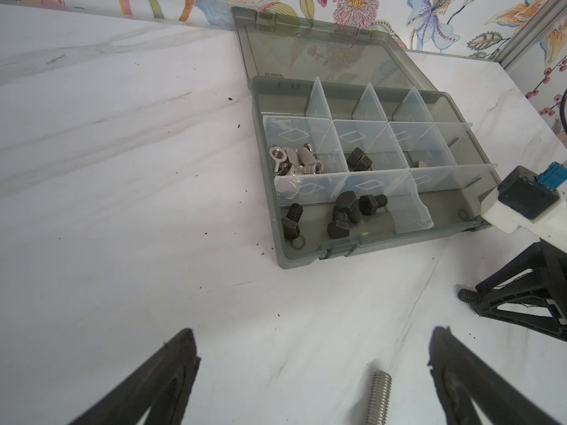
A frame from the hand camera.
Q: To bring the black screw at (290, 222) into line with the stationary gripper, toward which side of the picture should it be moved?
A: Right.
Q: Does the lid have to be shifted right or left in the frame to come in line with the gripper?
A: Right.
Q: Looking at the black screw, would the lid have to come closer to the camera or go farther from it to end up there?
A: Closer.
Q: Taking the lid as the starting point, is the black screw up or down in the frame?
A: Down.
